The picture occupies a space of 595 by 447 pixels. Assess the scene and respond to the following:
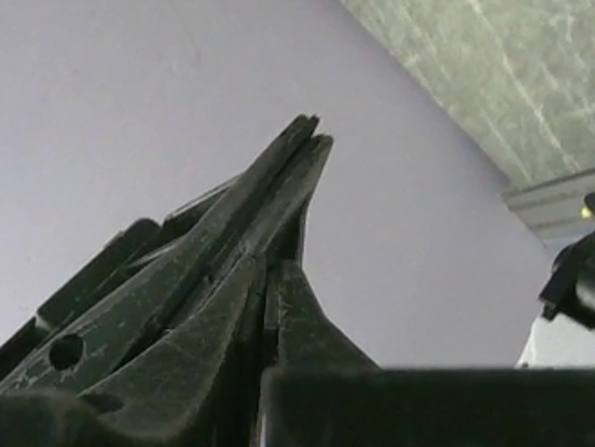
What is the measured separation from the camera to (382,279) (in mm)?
770

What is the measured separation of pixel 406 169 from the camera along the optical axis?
78.4 cm

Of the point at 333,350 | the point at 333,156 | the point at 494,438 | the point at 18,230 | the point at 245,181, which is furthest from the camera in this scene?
the point at 333,156

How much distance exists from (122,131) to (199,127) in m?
0.081

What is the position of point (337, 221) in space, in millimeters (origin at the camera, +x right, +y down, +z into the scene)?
(43, -3, 768)

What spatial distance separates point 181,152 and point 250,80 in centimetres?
10.9

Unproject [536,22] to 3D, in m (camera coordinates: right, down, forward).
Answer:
(0.179, -0.151, 0.525)

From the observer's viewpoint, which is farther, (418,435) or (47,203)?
(47,203)

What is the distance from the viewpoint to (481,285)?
2.581ft

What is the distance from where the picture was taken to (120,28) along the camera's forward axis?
751mm

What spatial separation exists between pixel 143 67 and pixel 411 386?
75.7 centimetres

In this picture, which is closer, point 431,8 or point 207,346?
point 207,346

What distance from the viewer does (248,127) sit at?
0.762 m

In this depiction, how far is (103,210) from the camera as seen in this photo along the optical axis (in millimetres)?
733

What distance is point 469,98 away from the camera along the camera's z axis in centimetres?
69.0

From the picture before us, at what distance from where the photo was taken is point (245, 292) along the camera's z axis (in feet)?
0.411

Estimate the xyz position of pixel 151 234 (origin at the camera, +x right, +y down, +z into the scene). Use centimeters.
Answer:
(-4.7, 0.3, 22.8)

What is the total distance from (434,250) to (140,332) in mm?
640

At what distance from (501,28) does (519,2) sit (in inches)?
1.69

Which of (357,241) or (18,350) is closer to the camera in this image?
(18,350)

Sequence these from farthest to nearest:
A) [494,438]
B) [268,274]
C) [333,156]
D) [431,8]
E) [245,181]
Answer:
[333,156]
[431,8]
[245,181]
[268,274]
[494,438]

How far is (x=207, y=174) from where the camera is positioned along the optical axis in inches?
29.60

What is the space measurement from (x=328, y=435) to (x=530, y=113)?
0.636 m
